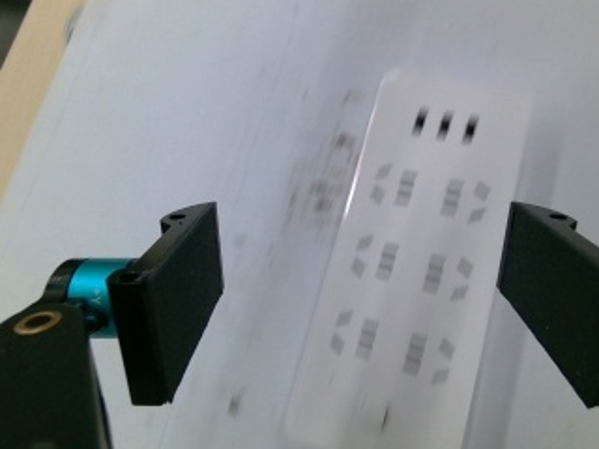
> Which is farther out, the spot at pixel <526, 249> or the strip at pixel <416, 272>?
The strip at pixel <416, 272>
> Depth of the spot at pixel <547, 173> from the viewer? No need to be exact. Spell it out.
Twenty-three centimetres
> Can you tell how far the spot at pixel <438, 352> is from the camera? No need to be exact. Spell it out.
Twenty centimetres
> Can you tell if the spot at pixel <118, 246> is more than 60 centimetres away from the camera? Yes or no?
No
> camera to the spot at pixel <442, 408> distance pls
No need to be exact. Spell it out.
Nineteen centimetres
> If I drew a straight line from the strip at pixel <416, 272> to the spot at pixel <442, 408>, how long would it be? No need to be exact. Spell it out.
Seven centimetres
> Is the spot at pixel <547, 339> less than 20 centimetres out from the lens? Yes or no?
Yes
> How far off is the spot at pixel <347, 122> from whoever took this picture? No need to be exact. Spell it out.
Twenty-eight centimetres
